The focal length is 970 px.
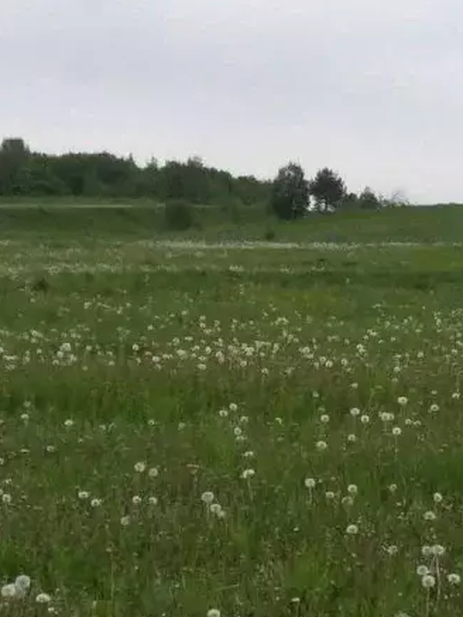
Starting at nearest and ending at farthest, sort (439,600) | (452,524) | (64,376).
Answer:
1. (439,600)
2. (452,524)
3. (64,376)

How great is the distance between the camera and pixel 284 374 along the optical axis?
10534mm

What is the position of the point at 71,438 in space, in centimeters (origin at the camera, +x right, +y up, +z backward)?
(-130, -106, -789)

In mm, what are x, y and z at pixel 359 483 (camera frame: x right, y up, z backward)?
(896, -1227, -6788)

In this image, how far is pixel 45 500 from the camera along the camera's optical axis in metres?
6.27

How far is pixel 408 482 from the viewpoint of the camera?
6852mm

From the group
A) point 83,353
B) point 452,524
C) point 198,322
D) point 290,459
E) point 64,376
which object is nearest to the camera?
point 452,524

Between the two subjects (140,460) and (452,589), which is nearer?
(452,589)

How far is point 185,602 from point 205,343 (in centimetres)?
854

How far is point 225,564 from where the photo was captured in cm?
542

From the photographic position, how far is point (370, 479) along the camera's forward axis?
6.88 m

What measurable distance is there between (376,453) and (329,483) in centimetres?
75

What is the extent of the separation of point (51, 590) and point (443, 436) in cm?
397

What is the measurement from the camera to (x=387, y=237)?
225 ft

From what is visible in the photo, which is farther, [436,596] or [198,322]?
[198,322]

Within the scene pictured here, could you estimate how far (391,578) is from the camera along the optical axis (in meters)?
5.11

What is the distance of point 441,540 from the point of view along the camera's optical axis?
224 inches

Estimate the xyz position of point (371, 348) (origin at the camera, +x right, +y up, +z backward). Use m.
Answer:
(1.92, -0.54, -13.22)

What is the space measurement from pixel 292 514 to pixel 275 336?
8.06m

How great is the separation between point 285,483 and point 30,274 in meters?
17.0

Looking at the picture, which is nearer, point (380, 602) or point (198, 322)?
point (380, 602)

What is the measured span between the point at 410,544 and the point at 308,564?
0.70m

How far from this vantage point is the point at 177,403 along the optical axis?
9567mm
